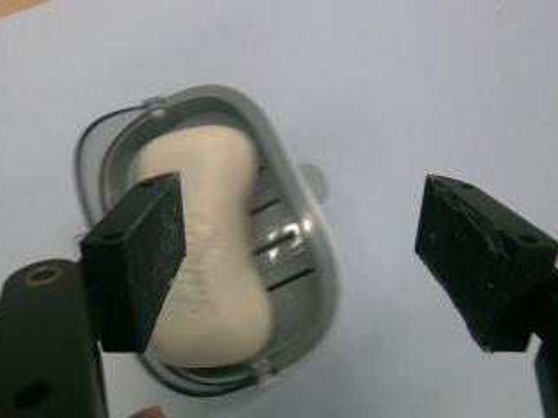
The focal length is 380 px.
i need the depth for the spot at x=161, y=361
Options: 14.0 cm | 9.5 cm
14.0 cm
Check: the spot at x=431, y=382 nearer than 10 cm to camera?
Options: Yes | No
No
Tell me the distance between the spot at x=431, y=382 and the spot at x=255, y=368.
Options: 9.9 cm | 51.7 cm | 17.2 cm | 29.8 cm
9.9 cm
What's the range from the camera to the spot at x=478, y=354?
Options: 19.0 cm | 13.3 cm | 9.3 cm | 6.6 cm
19.0 cm
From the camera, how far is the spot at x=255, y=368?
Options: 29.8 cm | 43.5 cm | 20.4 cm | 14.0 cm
14.0 cm
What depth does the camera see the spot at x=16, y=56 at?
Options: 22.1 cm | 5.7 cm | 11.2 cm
22.1 cm
